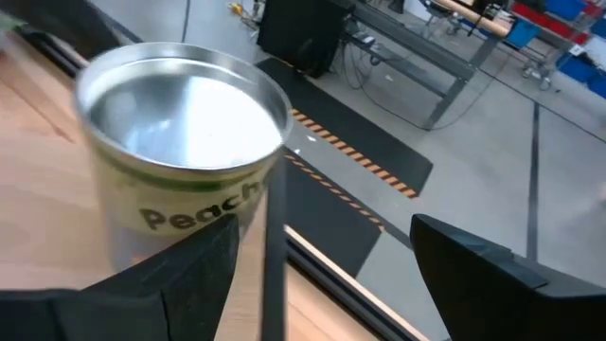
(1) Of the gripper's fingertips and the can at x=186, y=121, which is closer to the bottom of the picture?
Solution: the gripper's fingertips
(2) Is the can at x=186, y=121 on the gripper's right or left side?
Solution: left
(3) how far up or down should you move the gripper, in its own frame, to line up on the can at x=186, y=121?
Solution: up by 3.3 cm
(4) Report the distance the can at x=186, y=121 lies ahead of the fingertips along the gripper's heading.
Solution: 1.6 cm
